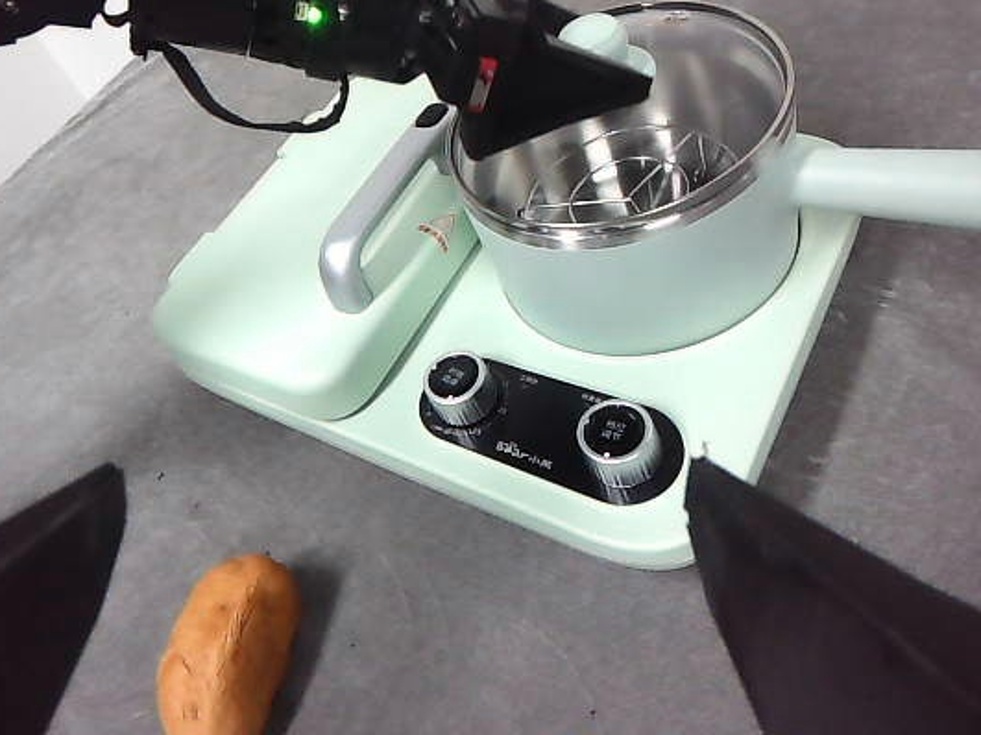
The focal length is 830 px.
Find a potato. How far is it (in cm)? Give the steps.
Pixel: (224, 662)
Endpoints: (172, 628), (284, 671)
Apparent size = sqrt((284 - 172)**2 + (671 - 628)**2) = 120 px
Physical size ~ 5.9 cm
Depth = focal length * physical size / apparent size = 830 * 5.9 / 120 = 40.8 cm
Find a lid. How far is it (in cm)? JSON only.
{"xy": [605, 180], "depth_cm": 41.5}
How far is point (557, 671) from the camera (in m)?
0.375
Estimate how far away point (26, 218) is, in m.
0.845
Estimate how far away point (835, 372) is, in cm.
41.7
